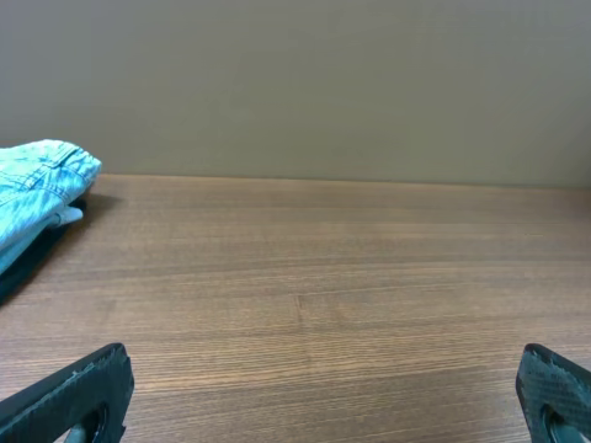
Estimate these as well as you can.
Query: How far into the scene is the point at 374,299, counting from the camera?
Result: The camera is 39.2 centimeters from the point at 374,299.
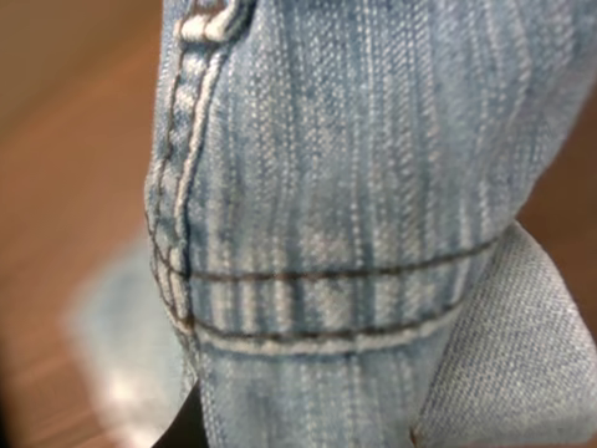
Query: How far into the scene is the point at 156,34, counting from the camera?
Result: The camera is 26.7 centimeters from the point at 156,34.
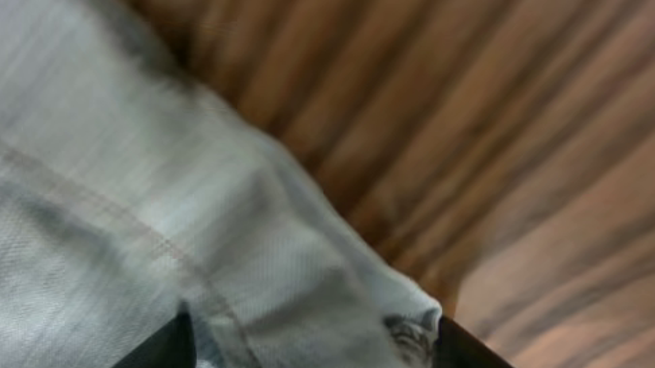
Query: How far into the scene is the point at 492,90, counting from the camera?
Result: The camera is 6.6 centimeters from the point at 492,90.
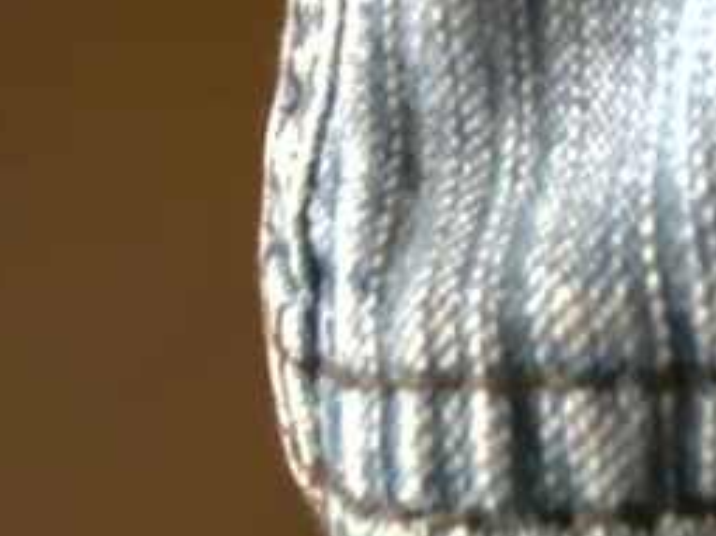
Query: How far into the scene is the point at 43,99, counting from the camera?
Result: The camera is 49.4 centimeters from the point at 43,99.
